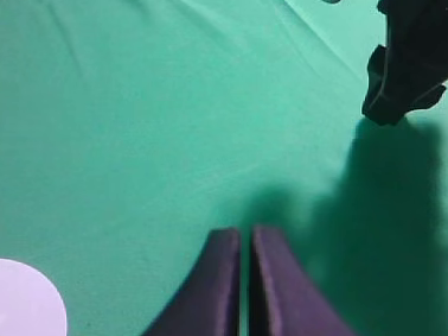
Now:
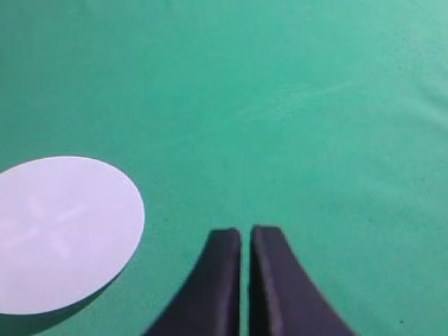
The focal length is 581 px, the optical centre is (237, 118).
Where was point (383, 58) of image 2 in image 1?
[289, 135]
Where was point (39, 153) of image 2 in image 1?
out of view
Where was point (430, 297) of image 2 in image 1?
out of view
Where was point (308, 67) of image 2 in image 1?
[220, 145]
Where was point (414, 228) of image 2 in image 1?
hidden
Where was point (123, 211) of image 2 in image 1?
[45, 319]
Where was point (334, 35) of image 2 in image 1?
[243, 108]
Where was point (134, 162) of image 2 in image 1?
[53, 259]
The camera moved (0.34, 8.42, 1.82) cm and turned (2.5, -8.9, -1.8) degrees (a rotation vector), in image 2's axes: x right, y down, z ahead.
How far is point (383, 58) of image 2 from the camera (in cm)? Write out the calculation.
Match in image 1: (289, 135)
Lens distortion: small
Corrected for the turn = (289, 135) rotated by (-2.5, 8.9, 1.8) degrees = (381, 164)
Parallax in y = 164 - 58 = 106 px
Pixels from centre = 164 - 118 = 46 px
Depth = (focal length × move down - pixels from centre × move ahead) / parallax = (581 × 8.42 - 46 × 1.82) / 106 = (4892.02 - 83.72) / 106 = 4808.3 / 106 = 45.4 cm
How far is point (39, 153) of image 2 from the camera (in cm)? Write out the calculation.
Match in image 1: out of view, so can't triangulate
Depth ≈ 42.4 cm
